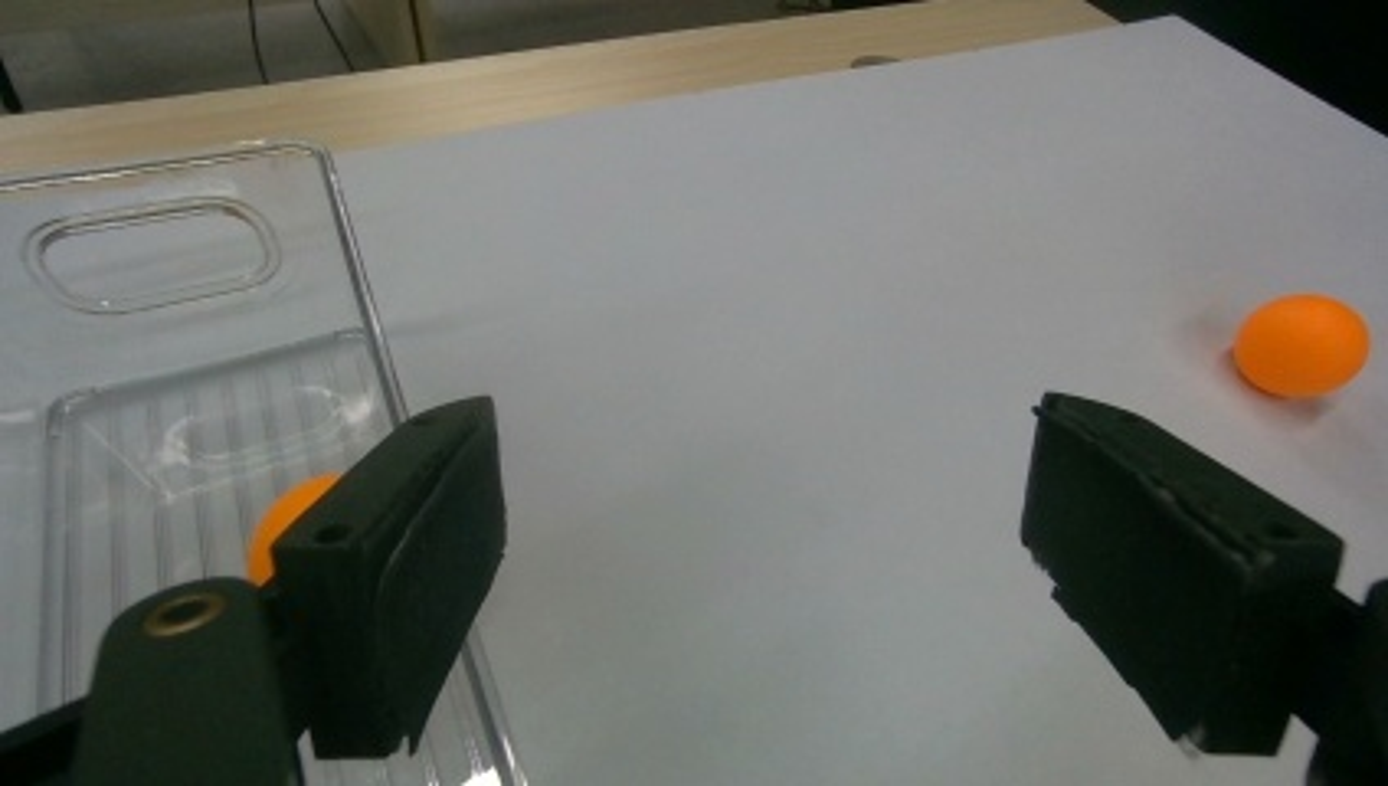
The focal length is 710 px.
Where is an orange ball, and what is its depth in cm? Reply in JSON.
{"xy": [1304, 335], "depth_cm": 26.2}
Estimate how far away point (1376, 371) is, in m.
0.302
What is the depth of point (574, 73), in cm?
40.2
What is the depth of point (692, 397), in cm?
24.7
